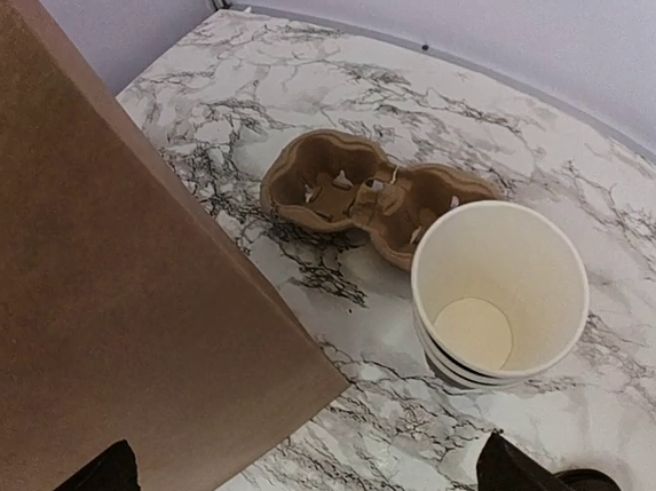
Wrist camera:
Operator: Which side edge of the image, right or left, would the cup at (x=500, y=283) reach if pushed sideways along the longest route out?
Robot: left
Operator: If the cup at (x=500, y=283) slid a bit leftward in the camera's view, would the room between it and the gripper become smaller or larger?
Robot: smaller
